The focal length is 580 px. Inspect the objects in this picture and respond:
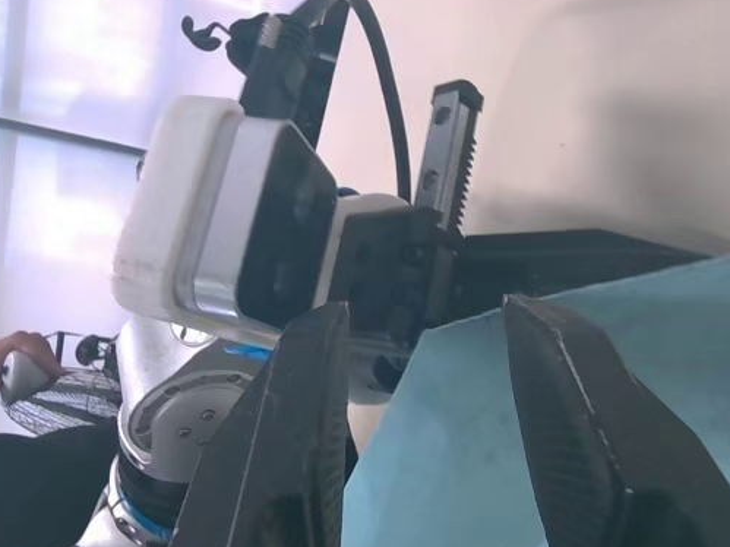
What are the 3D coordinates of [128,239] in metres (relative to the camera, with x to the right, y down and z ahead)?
(-0.044, -0.006, 0.107)

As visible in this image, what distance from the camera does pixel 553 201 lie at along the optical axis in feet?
0.69

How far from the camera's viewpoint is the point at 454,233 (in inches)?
5.81

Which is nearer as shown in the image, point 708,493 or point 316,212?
point 708,493

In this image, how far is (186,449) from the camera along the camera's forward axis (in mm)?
234

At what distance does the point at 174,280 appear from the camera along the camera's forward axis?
104 mm

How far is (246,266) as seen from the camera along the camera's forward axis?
4.14 inches

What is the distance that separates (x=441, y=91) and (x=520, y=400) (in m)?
0.11

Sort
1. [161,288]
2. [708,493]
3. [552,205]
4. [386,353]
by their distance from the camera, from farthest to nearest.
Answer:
[552,205] > [386,353] > [161,288] > [708,493]

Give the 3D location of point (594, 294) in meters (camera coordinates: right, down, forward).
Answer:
(0.043, 0.004, 0.107)

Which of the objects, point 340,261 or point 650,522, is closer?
point 650,522

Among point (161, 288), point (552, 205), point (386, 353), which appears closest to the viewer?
point (161, 288)

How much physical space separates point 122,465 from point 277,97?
201 millimetres

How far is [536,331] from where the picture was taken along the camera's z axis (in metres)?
0.08

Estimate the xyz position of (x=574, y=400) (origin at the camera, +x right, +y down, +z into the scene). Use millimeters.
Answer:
(24, 15, 66)

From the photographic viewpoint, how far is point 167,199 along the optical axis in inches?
4.17

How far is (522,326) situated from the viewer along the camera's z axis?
0.09 meters

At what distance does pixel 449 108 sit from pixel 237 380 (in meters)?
0.13

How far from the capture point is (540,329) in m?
0.08

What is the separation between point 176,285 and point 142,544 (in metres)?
0.23

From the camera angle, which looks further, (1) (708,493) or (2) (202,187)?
(2) (202,187)

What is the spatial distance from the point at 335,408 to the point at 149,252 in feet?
0.16

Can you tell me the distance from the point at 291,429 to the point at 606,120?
167 mm
